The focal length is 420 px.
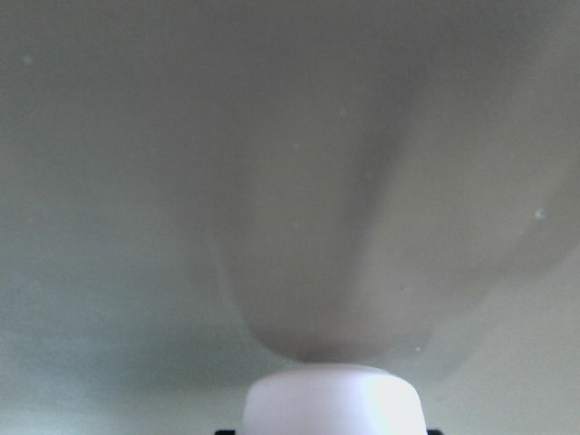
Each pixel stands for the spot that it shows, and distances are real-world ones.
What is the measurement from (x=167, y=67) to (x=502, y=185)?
0.231ft

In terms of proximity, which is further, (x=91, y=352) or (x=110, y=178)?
(x=91, y=352)

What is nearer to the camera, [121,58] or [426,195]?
[121,58]

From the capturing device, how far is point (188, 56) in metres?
0.068

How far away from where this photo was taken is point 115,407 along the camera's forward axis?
0.202 m

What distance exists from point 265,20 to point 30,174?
0.198ft

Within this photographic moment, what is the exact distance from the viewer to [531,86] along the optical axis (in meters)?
0.071

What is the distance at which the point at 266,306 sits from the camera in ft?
0.421

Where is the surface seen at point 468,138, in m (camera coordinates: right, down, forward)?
(0.034, -0.015, 0.080)

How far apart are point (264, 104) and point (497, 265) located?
0.252 feet

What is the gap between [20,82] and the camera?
0.236ft

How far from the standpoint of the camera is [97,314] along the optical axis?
13.3 cm

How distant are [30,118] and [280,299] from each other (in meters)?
0.078

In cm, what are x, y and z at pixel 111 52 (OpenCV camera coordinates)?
(-2.9, -2.7, 6.8)

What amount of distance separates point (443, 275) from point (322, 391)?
1.80 inches

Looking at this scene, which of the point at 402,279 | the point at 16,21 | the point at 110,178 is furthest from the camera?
the point at 402,279

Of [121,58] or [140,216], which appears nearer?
[121,58]

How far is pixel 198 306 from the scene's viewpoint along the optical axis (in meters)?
0.128

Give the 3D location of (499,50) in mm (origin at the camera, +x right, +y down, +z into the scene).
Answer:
(33, -26, 66)

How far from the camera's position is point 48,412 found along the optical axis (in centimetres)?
21.1

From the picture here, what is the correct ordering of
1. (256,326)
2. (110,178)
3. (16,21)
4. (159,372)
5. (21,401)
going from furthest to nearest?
(21,401) → (159,372) → (256,326) → (110,178) → (16,21)

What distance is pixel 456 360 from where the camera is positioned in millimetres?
156

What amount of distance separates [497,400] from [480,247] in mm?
120
